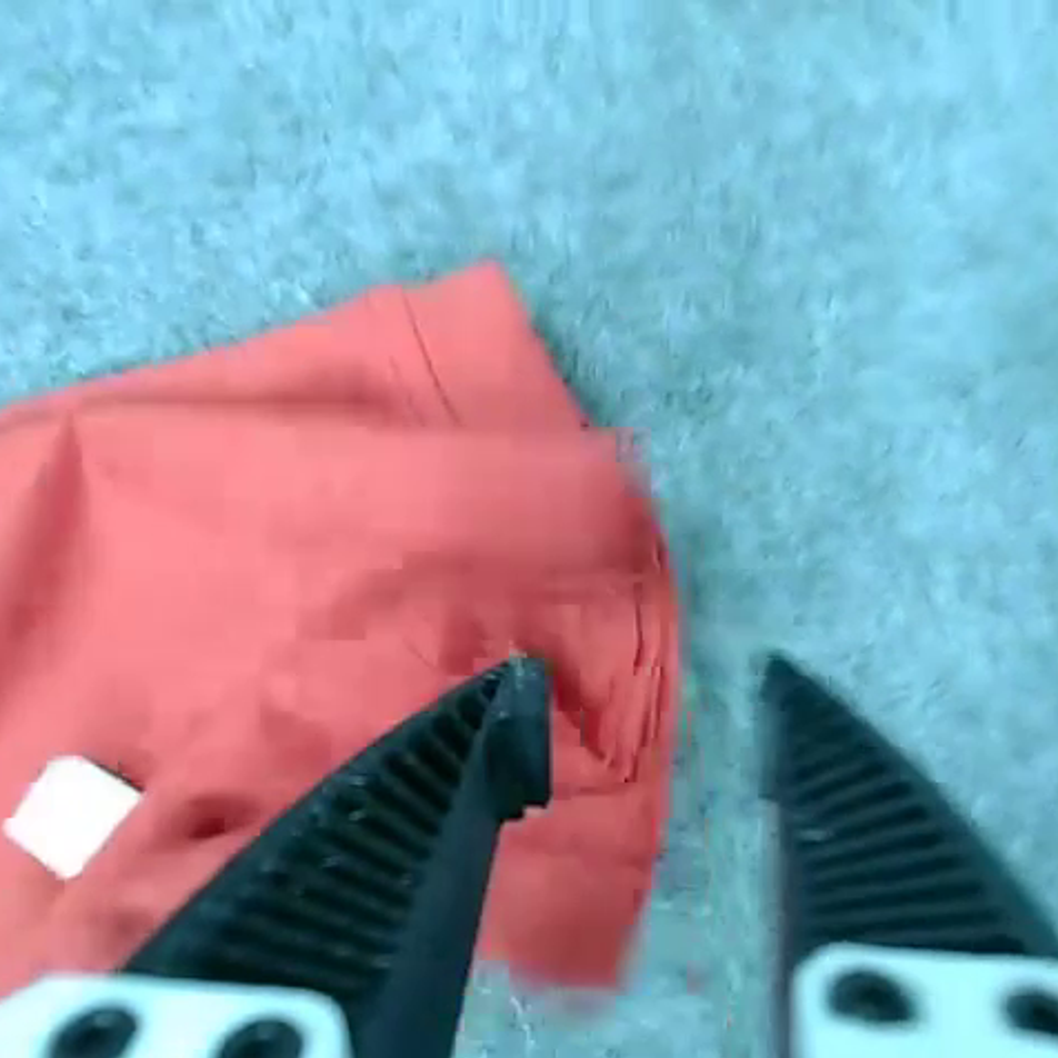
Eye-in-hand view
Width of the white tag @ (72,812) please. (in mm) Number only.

18

